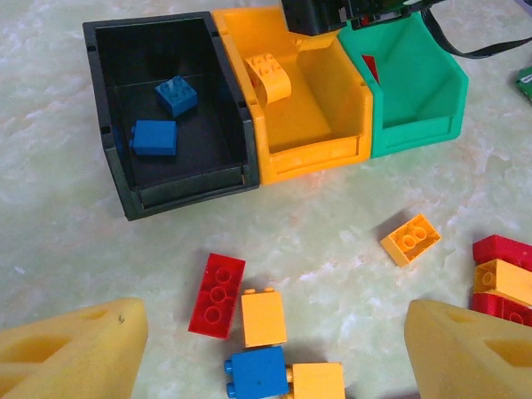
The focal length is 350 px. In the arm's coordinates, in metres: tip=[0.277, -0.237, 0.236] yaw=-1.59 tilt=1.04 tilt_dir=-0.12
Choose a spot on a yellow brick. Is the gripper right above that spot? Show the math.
Yellow brick: at (263, 309)
Spot straight below the gripper: (229, 352)
Error right in the picture ≈ 0.023 m
Error up in the picture ≈ 0.029 m
Picture right, in the arm's axes = (cos(yaw), sin(yaw)) = (cos(-1.59), sin(-1.59)) = (-0.019, -1.000)
Picture up, in the arm's axes = (-sin(yaw), cos(yaw)) = (1.000, -0.019)
Move = error right × picture right + error up × picture up = 0.023 × (-0.019, -1.000) + 0.029 × (1.000, -0.019) = (0.029, -0.024) m
Target = tip + move = (0.277, -0.237) + (0.029, -0.024) = (0.306, -0.261) m
Distance to move = √(0.029² + (-0.024)²) = 0.038 m
Lined up (within 0.02 m)? 0.038 ≥ 0.02, so no
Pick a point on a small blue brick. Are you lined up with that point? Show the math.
Small blue brick: at (176, 94)
Spot straight below the gripper: (229, 352)
Error right in the picture ≈ -0.077 m
Error up in the picture ≈ 0.240 m
Picture right, in the arm's axes = (cos(yaw), sin(yaw)) = (cos(-1.59), sin(-1.59)) = (-0.019, -1.000)
Picture up, in the arm's axes = (-sin(yaw), cos(yaw)) = (1.000, -0.019)
Move = error right × picture right + error up × picture up = -0.077 × (-0.019, -1.000) + 0.240 × (1.000, -0.019) = (0.241, 0.072) m
Target = tip + move = (0.277, -0.237) + (0.241, 0.072) = (0.518, -0.165) m
Distance to move = √(0.241² + 0.072²) = 0.252 m
Lined up (within 0.02 m)? 0.252 ≥ 0.02, so no
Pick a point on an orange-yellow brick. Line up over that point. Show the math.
Orange-yellow brick: at (416, 236)
Spot straight below the gripper: (229, 352)
Error right in the picture ≈ 0.177 m
Error up in the picture ≈ 0.108 m
Picture right, in the arm's axes = (cos(yaw), sin(yaw)) = (cos(-1.59), sin(-1.59)) = (-0.019, -1.000)
Picture up, in the arm's axes = (-sin(yaw), cos(yaw)) = (1.000, -0.019)
Move = error right × picture right + error up × picture up = 0.177 × (-0.019, -1.000) + 0.108 × (1.000, -0.019) = (0.105, -0.179) m
Target = tip + move = (0.277, -0.237) + (0.105, -0.179) = (0.382, -0.416) m
Distance to move = √(0.105² + (-0.179)²) = 0.208 m
Already lined up (within 0.02 m)? 0.208 ≥ 0.02, so no
